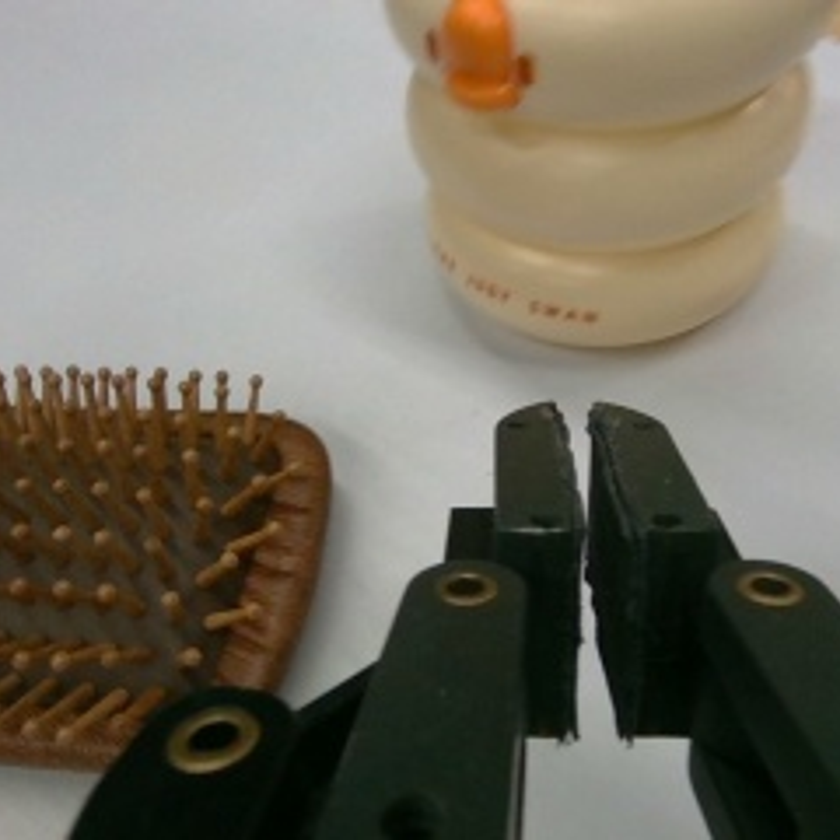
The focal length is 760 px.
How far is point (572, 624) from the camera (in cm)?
7.5
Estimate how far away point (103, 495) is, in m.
0.158
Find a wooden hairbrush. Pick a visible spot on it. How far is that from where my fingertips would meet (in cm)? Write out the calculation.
Where the fingertips would meet: pixel (569, 463), depth ≈ 11.2 cm
Wooden hairbrush: pixel (43, 540), depth ≈ 15.3 cm
Forward = object depth - fingertip depth = 15.3 - 11.2 = 4.1 cm
Right of the fingertips ≈ -10.3 cm
Down from the fingertips ≈ 1.8 cm
Total distance = √(forward² + right² + down²) = √(4.1² + (-10.3)² + 1.8²) = 11.2 cm
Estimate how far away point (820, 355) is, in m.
0.205
